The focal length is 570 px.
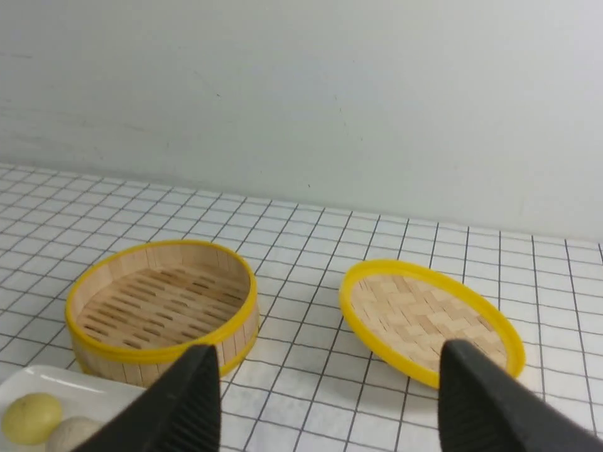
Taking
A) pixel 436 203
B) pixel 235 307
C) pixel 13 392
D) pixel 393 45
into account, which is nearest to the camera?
pixel 13 392

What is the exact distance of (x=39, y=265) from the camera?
85.3cm

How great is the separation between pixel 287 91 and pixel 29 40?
0.47 m

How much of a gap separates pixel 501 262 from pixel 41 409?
626 millimetres

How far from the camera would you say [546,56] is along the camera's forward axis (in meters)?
0.76

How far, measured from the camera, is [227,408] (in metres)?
0.61

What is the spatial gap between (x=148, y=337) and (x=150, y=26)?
1.671ft

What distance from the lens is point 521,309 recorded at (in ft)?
2.43

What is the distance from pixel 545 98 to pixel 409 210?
0.868ft

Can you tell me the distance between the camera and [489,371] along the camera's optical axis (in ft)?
0.33

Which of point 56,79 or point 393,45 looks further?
point 56,79

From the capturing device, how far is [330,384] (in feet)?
2.09

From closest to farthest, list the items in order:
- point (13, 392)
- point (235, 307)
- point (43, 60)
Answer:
point (13, 392)
point (235, 307)
point (43, 60)

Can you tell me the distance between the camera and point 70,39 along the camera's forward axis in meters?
0.97

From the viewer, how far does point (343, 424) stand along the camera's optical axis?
589mm

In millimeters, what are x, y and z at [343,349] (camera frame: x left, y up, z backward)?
(-51, -150, -683)

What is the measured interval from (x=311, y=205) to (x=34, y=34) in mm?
555

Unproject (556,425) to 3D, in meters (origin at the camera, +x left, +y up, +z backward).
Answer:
(-0.037, -0.029, -0.082)

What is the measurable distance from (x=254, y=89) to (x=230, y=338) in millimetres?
440

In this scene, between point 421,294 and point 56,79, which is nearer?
point 421,294

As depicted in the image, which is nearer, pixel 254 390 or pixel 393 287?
pixel 254 390

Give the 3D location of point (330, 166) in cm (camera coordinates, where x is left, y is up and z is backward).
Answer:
(-4.7, 9.9, -94.3)

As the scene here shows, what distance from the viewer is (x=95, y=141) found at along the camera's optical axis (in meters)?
1.07
